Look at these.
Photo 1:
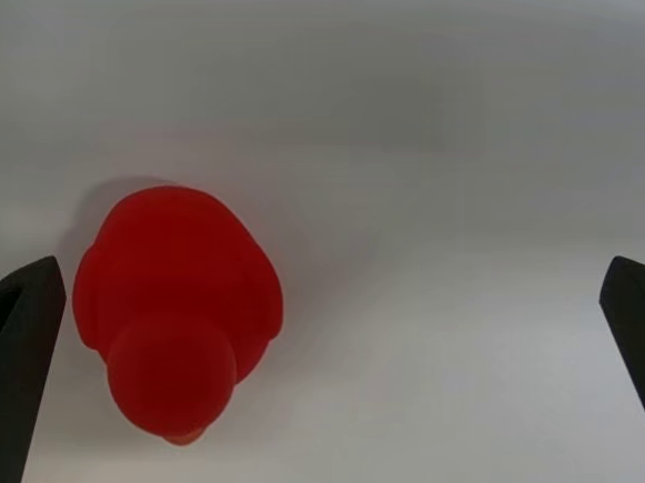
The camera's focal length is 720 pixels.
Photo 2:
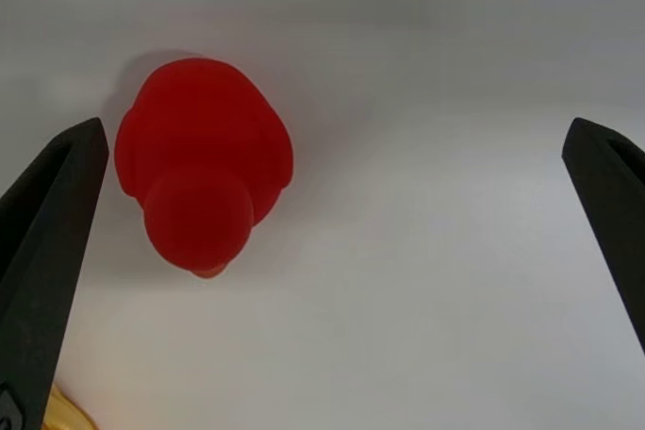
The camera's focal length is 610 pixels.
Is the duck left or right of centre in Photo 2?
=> left
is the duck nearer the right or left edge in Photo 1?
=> left
